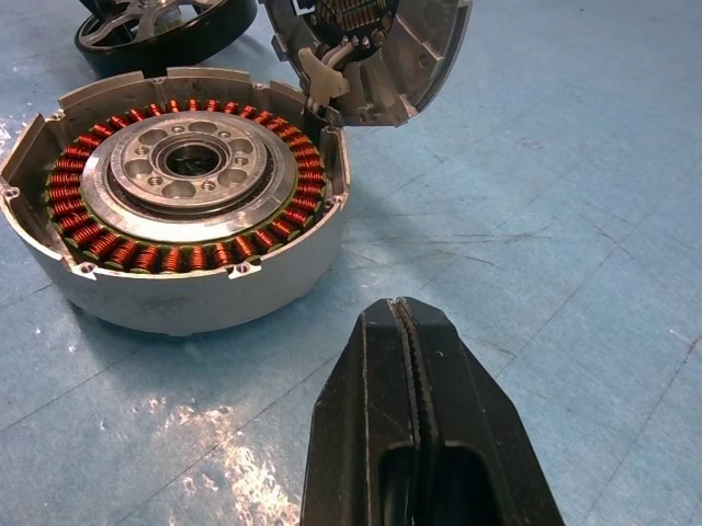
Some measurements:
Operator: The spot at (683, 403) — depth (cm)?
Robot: About 12.6 centimeters.
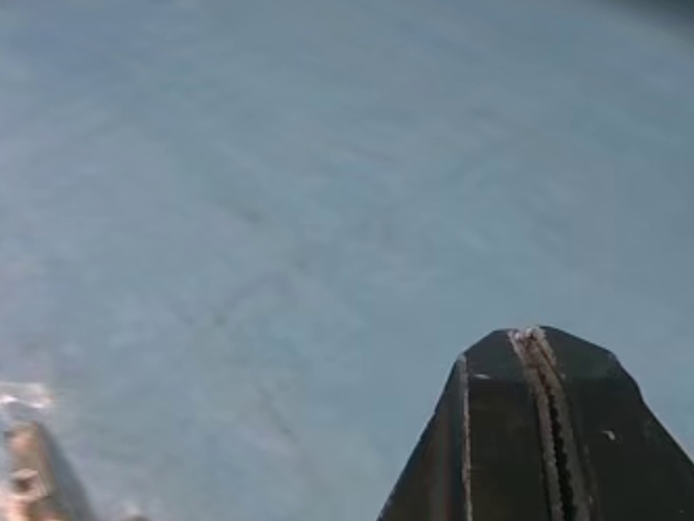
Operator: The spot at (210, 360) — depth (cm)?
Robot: About 30.6 centimeters.
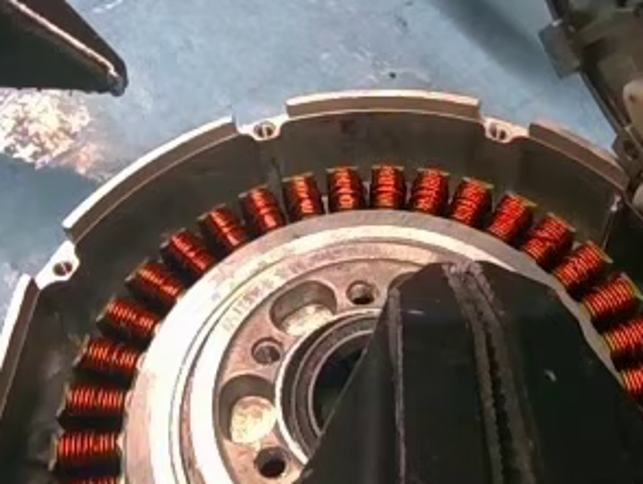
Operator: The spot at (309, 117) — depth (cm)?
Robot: About 12.7 centimeters.
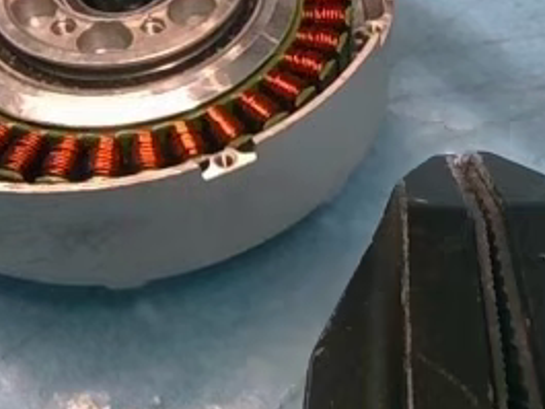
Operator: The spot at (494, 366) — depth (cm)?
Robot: About 6.5 centimeters.
